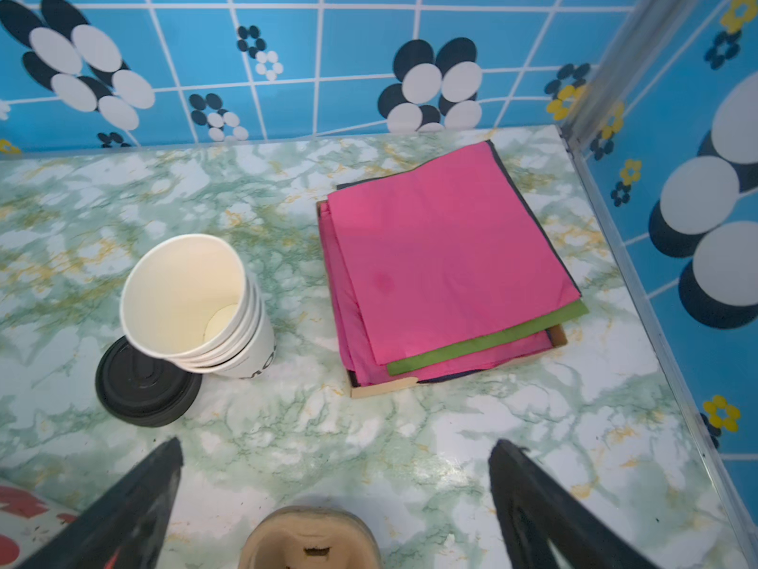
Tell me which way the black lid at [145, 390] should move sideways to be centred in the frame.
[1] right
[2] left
1
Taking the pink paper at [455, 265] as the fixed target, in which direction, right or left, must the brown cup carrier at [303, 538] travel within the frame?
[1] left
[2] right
2
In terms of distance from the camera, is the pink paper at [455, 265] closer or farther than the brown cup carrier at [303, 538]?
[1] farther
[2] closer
1
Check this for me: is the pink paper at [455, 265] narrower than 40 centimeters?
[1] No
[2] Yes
2
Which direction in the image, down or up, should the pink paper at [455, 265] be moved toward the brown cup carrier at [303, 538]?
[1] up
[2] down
2
